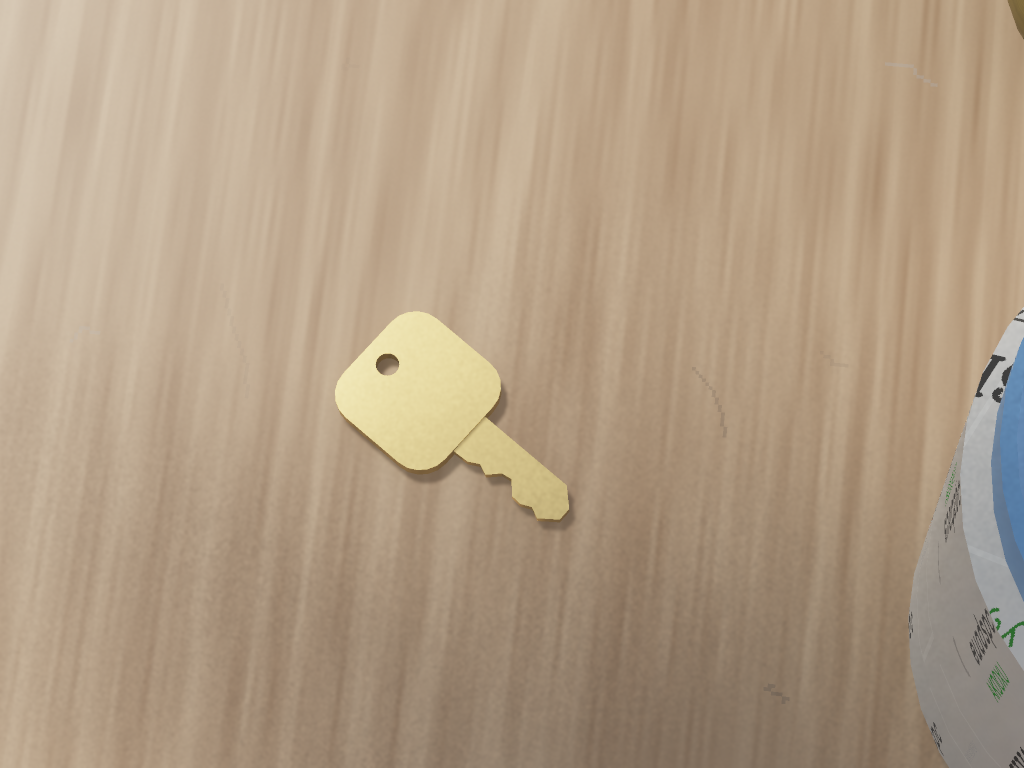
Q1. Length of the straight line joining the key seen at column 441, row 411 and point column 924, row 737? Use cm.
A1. 9.7 centimetres

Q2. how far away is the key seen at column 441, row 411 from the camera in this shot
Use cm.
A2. 54.7 centimetres

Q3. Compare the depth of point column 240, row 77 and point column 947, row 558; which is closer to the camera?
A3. point column 947, row 558

